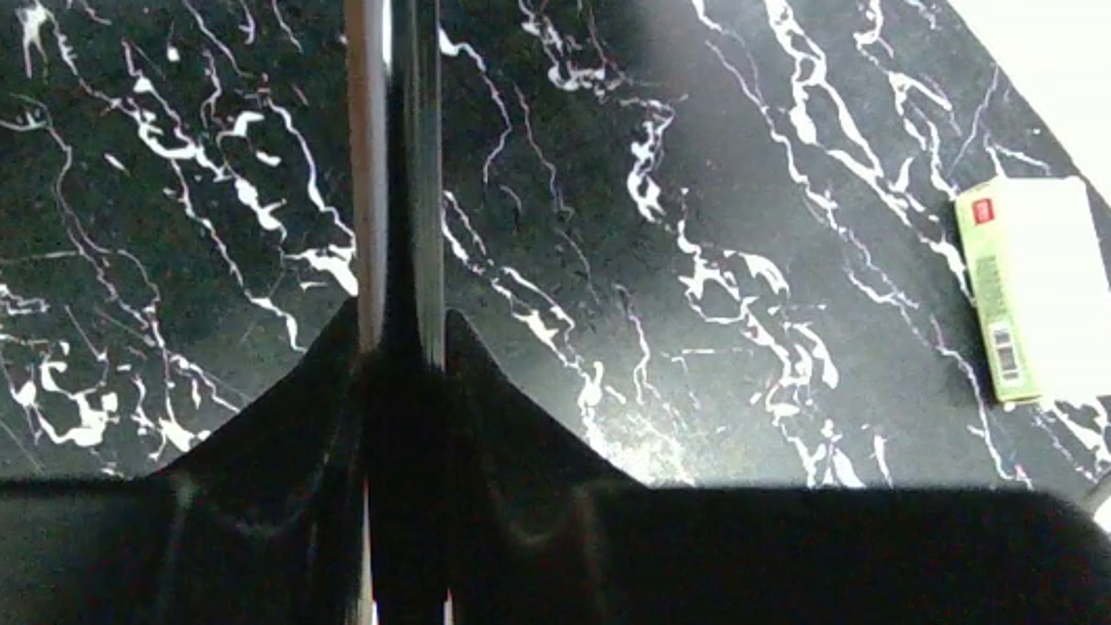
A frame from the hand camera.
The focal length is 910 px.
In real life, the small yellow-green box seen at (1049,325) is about 0.11 m long.
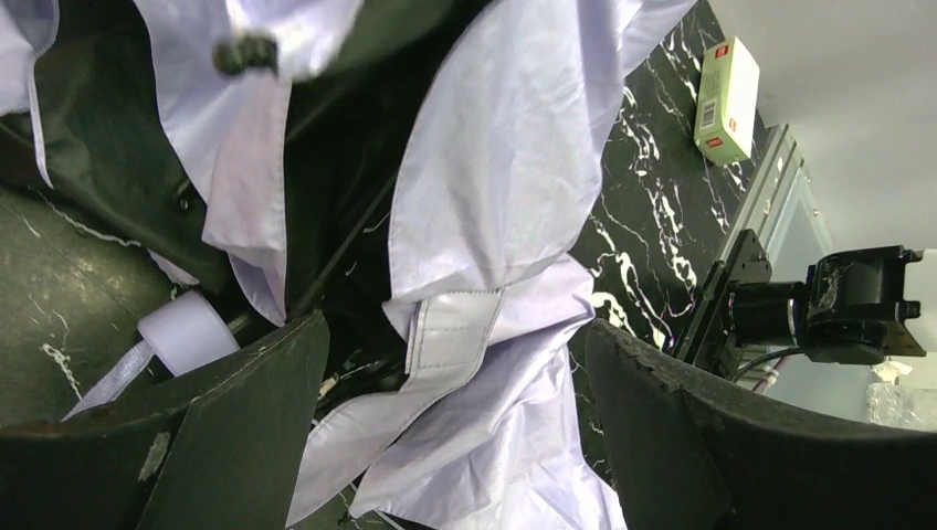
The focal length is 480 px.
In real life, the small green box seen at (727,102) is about 0.13 m long.
